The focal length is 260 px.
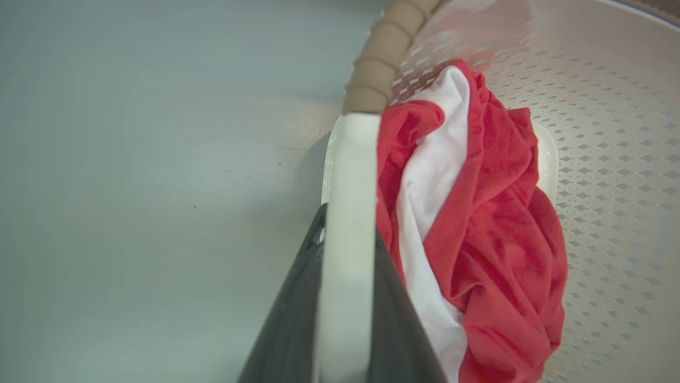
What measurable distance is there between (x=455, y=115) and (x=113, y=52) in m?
0.222

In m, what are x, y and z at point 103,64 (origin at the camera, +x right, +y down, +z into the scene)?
(-0.159, -0.094, 0.164)

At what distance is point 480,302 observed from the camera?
0.423 feet

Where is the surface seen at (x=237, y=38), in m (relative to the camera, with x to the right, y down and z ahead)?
(-0.075, -0.120, 0.183)

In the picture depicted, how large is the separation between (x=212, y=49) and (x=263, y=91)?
0.044m

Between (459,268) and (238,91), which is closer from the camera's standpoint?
(459,268)

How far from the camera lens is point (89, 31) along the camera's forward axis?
16.0 centimetres

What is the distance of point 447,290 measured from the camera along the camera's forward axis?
130mm

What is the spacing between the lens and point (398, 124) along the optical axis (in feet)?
0.416

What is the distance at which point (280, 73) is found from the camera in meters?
0.193

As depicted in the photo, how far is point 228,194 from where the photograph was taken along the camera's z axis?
18.8cm

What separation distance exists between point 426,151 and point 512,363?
11.8 centimetres

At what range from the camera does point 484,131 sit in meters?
0.146

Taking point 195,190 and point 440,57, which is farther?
point 195,190

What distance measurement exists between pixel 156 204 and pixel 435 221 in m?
0.179

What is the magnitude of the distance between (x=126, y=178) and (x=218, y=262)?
8.3cm

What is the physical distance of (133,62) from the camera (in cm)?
16.8

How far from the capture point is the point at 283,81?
194 mm

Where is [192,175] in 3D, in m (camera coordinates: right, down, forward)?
(-0.104, -0.020, 0.180)
